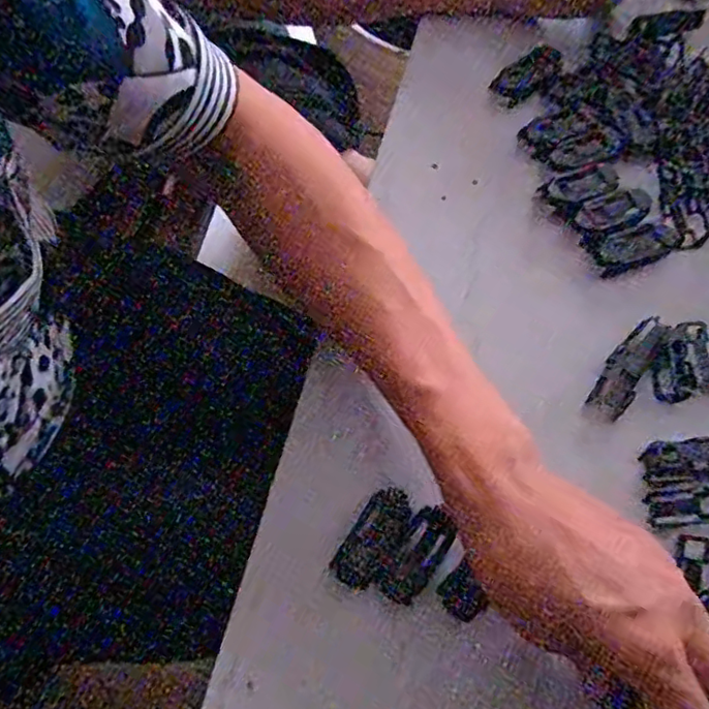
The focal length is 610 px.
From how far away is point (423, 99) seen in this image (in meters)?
0.472

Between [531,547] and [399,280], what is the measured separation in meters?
0.128

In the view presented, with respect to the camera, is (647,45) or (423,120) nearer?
(647,45)

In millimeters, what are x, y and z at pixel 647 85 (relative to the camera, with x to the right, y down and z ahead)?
(197, -181, 410)

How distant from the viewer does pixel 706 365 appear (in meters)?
0.340

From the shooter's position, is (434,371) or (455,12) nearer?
(434,371)

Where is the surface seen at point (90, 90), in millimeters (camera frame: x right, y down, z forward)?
(-103, -103, 237)

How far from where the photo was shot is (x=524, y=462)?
25.8 cm

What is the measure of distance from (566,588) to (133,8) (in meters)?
0.278

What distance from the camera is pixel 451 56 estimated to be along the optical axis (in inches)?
17.73

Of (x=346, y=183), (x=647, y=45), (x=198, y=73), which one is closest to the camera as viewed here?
(x=198, y=73)

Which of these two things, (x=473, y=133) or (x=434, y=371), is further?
(x=473, y=133)

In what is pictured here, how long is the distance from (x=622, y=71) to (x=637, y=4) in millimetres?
43

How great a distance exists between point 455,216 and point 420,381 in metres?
0.281

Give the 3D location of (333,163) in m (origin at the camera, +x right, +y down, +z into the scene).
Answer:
(-0.010, -0.091, 0.291)

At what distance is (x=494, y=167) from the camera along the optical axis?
18.98 inches

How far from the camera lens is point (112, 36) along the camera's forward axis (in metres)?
0.228

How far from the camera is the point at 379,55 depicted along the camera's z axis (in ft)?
1.521

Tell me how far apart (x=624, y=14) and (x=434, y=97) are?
0.452 feet

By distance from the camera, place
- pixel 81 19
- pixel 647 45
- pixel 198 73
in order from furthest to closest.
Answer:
pixel 647 45 → pixel 198 73 → pixel 81 19

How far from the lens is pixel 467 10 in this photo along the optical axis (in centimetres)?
43.0

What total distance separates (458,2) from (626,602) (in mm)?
394

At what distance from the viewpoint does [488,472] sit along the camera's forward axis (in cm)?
25.4
